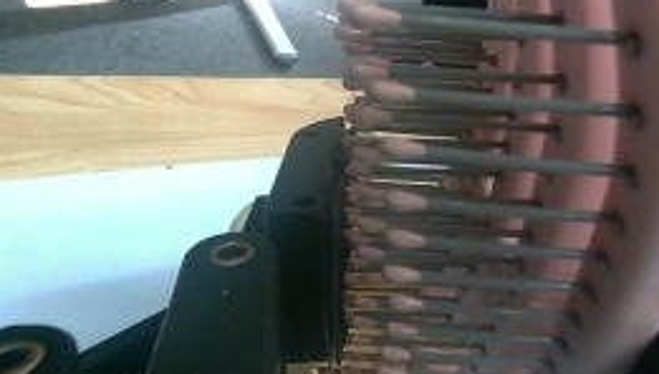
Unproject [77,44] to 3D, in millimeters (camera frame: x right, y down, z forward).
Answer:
(-575, -328, 1278)

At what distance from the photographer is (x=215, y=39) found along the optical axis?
1482mm

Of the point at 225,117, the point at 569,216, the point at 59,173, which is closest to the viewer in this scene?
the point at 569,216

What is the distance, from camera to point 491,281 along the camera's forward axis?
69 millimetres

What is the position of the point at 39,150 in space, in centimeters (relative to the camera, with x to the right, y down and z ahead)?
(-14.6, -1.9, 28.7)

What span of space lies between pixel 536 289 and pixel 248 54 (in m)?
1.490

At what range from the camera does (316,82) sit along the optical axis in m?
0.426

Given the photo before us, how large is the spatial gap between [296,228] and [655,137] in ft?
0.166

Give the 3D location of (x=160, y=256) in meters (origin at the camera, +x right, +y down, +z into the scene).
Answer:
(-0.073, 0.030, 0.248)

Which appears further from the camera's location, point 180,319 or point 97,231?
point 97,231

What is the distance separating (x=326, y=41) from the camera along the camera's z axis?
168.5cm

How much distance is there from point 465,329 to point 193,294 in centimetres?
3.7

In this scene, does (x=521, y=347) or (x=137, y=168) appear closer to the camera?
(x=521, y=347)

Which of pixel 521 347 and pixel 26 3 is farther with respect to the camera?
pixel 26 3

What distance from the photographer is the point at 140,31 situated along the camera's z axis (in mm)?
1386

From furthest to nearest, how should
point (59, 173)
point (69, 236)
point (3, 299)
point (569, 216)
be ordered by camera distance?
point (59, 173) → point (69, 236) → point (3, 299) → point (569, 216)

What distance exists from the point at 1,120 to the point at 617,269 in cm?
31.0

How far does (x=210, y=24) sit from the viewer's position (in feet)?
4.987

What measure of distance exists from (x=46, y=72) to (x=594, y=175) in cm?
131.3

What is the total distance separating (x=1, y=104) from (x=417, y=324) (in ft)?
0.967

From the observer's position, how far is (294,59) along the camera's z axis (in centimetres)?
150.9

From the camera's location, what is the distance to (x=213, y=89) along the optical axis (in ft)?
1.222

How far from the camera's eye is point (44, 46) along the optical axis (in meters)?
1.235
